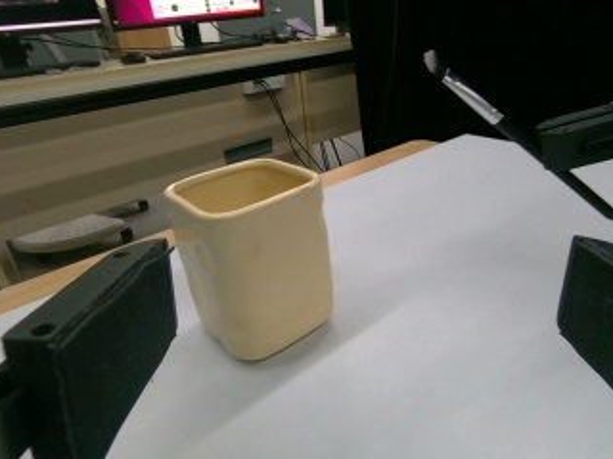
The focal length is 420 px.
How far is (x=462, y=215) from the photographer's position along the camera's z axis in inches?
16.87

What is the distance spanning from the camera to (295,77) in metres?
1.647

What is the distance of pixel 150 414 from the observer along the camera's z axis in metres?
0.247

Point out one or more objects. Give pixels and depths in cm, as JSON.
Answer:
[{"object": "brush", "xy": [491, 108], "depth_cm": 22.1}, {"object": "cup", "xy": [253, 259], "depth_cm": 23.7}]

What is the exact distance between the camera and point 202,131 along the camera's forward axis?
4.967 ft

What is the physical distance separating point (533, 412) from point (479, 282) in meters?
0.122

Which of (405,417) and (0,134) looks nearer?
(405,417)

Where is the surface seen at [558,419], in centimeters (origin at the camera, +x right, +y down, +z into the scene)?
(13.1, 9.9, 21.0)

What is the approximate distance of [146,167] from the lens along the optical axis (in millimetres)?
1448

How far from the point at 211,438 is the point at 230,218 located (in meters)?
0.121

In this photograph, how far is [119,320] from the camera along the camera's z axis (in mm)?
71

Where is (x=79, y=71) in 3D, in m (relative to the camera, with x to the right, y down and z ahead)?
(-0.719, -0.502, 1.336)

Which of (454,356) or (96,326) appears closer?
(96,326)

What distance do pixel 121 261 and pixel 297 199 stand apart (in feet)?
0.546

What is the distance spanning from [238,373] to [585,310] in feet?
0.735

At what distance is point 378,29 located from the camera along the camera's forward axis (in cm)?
143.5

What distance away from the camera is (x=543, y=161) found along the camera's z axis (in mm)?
231

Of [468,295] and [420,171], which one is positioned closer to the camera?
[468,295]
